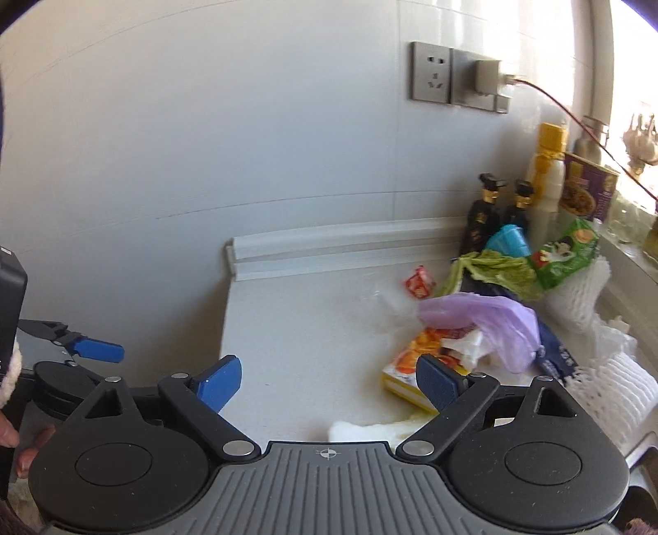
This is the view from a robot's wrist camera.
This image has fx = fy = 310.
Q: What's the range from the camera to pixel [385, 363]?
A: 12.7 inches
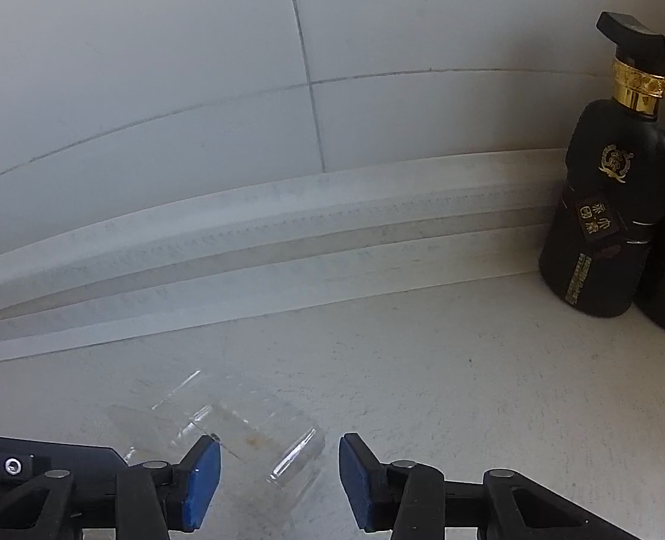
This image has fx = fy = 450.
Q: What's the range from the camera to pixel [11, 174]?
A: 8.2 inches
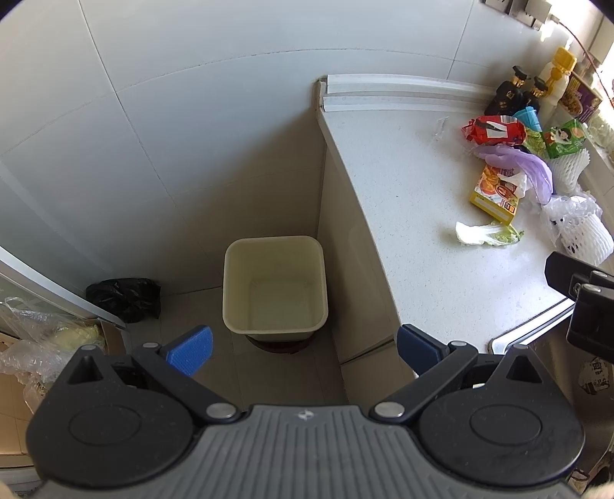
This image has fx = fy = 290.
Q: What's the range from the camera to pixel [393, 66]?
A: 15.3 inches
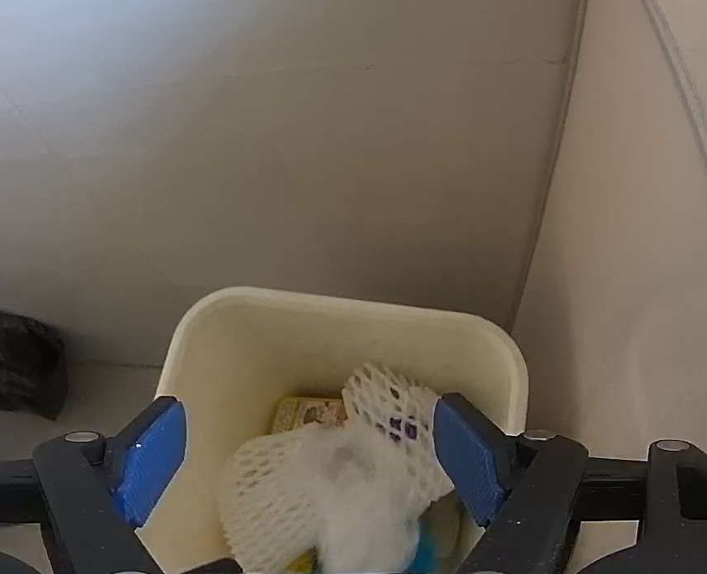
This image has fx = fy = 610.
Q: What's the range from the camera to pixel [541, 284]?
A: 16.7 inches
